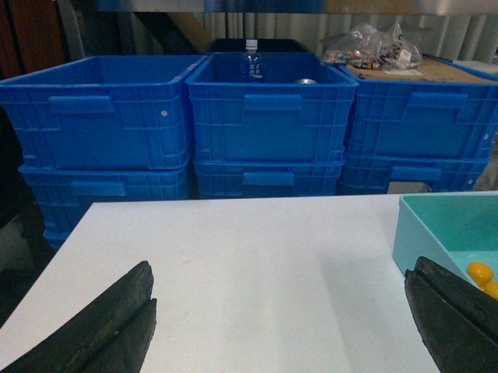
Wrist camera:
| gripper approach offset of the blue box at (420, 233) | 22.8 cm |
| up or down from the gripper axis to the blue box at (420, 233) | down |
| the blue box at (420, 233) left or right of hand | right |
